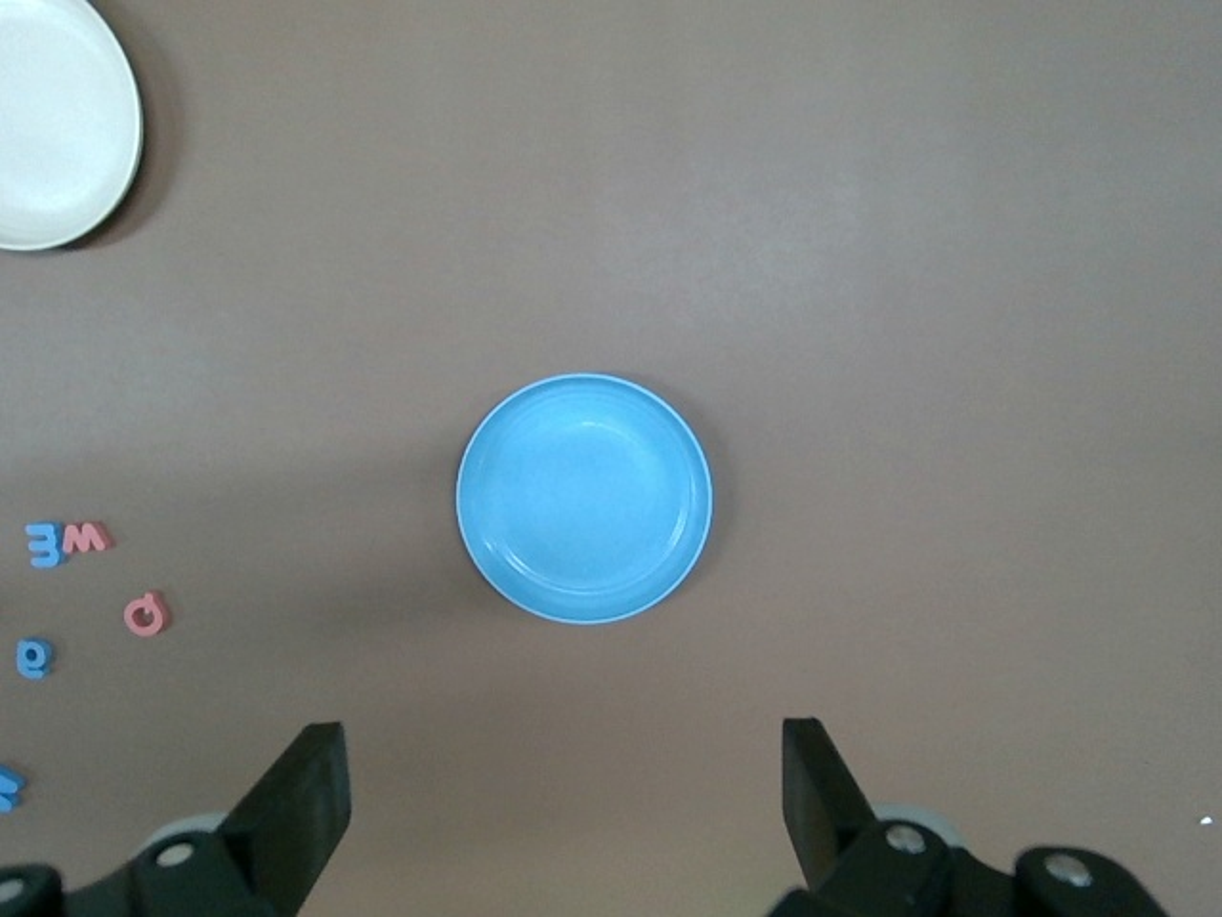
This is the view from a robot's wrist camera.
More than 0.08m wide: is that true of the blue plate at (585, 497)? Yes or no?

Yes.

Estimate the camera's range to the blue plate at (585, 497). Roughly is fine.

0.59m.

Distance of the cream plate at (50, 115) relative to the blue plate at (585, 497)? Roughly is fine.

0.49m.

